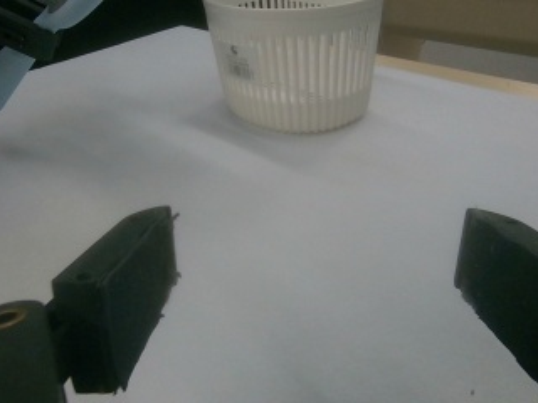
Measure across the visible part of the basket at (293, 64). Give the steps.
Physical size ≈ 13.3 cm
Edge pixels: (217, 66), (374, 66)
Apparent size = 374 - 217 = 157 px
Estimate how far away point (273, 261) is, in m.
0.214
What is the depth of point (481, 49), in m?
1.472
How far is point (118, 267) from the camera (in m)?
0.066
